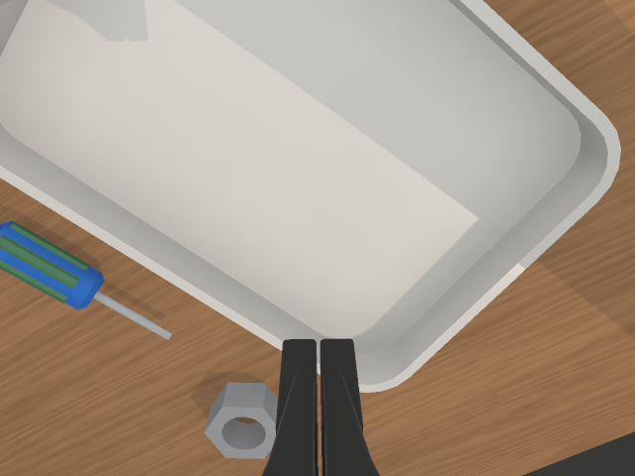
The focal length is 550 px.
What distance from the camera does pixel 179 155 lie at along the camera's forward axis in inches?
10.09

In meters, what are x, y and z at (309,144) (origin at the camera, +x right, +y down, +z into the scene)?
(-0.004, -0.043, 0.254)

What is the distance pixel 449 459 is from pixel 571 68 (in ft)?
0.783

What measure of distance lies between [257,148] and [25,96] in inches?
4.13

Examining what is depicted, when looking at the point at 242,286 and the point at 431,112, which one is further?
the point at 242,286

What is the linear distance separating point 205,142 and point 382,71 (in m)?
0.086

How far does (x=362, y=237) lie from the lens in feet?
0.900

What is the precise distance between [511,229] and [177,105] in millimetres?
170

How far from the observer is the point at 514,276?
0.833 ft

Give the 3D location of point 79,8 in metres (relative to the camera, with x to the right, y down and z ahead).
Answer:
(-0.099, -0.096, 0.229)

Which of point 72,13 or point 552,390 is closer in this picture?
point 72,13

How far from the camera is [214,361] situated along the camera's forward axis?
1.024 ft

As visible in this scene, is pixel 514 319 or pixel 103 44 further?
pixel 514 319

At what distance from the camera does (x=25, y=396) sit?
324 mm

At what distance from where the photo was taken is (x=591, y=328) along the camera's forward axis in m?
0.301

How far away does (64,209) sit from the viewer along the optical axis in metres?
0.240

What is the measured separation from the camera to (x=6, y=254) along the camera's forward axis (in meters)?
0.258

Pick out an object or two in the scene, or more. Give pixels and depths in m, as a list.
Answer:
- nut (239, 432): 0.324 m
- screwdriver (58, 273): 0.263 m
- tray (305, 157): 0.256 m
